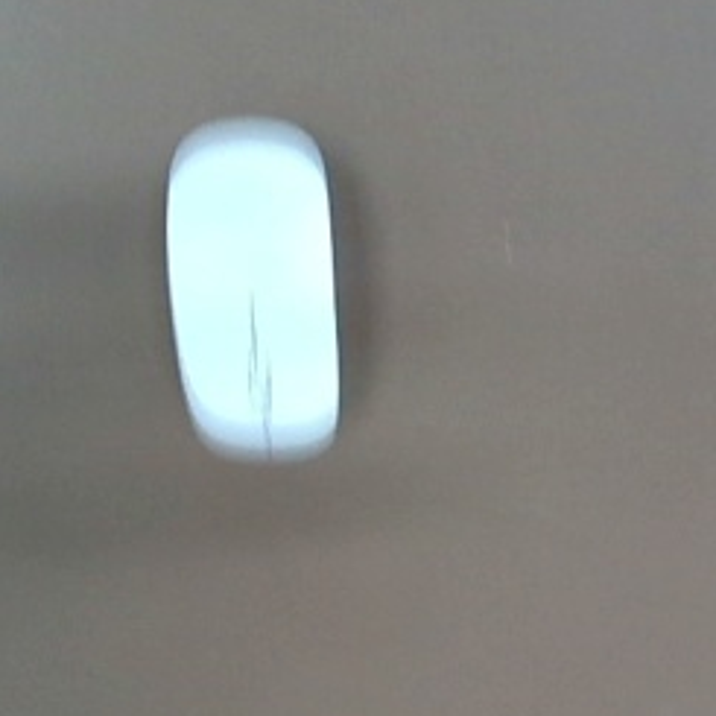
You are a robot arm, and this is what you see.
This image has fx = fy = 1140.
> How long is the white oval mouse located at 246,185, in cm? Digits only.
12.3
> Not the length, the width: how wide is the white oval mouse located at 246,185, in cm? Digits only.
5.9
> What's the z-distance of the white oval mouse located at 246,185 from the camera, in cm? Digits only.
39.0
